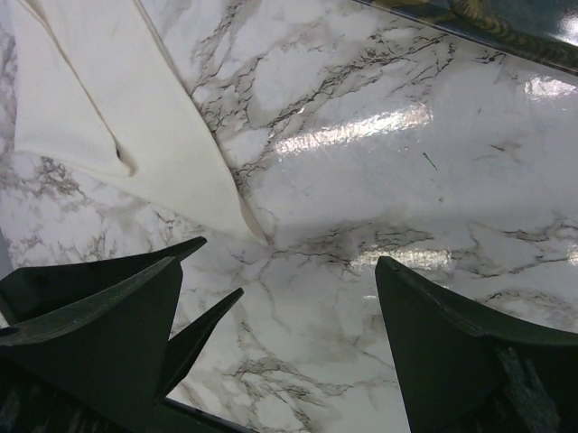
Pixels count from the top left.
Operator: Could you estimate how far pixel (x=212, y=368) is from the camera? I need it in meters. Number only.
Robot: 0.39
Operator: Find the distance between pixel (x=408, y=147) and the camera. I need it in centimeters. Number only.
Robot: 22
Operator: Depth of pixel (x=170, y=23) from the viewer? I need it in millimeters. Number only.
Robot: 316
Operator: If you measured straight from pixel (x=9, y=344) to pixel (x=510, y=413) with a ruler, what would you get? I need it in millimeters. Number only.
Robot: 92
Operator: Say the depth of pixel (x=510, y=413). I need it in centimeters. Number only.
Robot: 6
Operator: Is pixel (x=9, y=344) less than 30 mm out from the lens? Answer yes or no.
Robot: No
